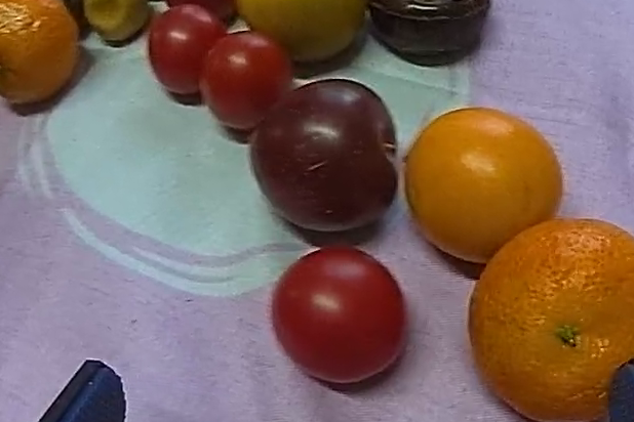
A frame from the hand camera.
(1) Let me know the depth of the orange @ (567, 304).
Solution: 11.8 centimetres
(2) Edge to edge, how wide is the red cherry tomato @ (340, 304)?
Solution: 2.8 centimetres
